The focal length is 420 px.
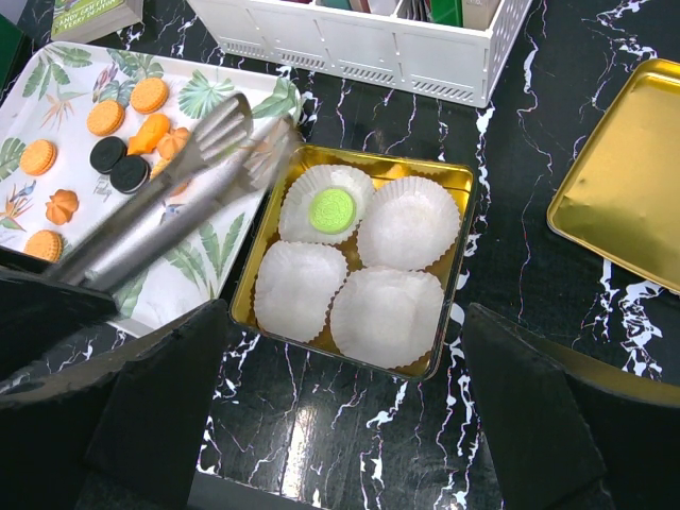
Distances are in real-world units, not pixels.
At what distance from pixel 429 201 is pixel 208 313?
271mm

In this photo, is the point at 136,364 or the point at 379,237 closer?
the point at 136,364

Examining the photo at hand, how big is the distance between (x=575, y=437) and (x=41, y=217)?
59.4cm

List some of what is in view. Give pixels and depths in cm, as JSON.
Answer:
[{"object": "leaf-print tray", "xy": [74, 81], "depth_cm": 56.0}, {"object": "gold tin", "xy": [456, 265], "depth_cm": 31.2}, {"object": "green cookie", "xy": [333, 210], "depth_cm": 39.0}]

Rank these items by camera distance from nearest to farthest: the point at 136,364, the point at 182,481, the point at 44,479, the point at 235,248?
1. the point at 44,479
2. the point at 136,364
3. the point at 182,481
4. the point at 235,248

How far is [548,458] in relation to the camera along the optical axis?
3.34 inches

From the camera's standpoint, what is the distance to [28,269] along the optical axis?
0.731ft

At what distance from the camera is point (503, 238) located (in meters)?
0.354

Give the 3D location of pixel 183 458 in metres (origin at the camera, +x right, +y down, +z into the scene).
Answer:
(-0.044, 0.054, 0.112)

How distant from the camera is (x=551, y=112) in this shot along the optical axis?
374mm

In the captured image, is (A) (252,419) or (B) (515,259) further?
(A) (252,419)

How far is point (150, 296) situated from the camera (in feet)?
1.402

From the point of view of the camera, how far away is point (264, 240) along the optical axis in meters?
0.375

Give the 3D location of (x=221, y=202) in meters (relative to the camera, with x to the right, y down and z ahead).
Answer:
(-0.073, -0.034, 0.248)

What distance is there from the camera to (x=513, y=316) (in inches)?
13.17

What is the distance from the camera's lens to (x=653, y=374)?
0.298 meters

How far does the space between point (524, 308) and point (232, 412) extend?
0.269 meters

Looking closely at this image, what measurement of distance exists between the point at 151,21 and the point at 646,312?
661 millimetres
